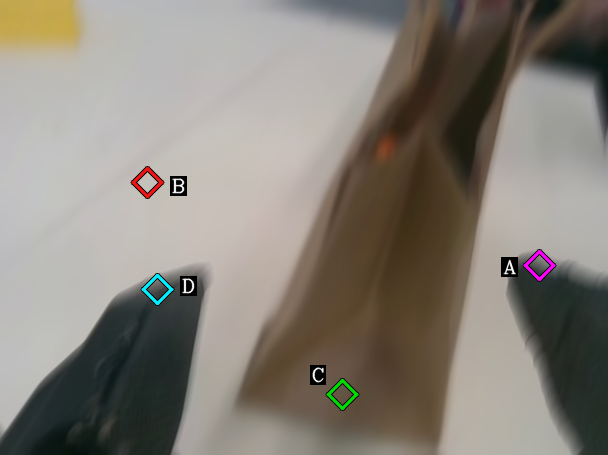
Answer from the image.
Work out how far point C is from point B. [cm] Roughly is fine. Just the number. 22
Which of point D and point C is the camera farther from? point C
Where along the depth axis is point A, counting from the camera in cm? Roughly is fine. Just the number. 9
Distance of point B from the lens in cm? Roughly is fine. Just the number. 35
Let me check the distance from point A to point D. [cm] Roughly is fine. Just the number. 8
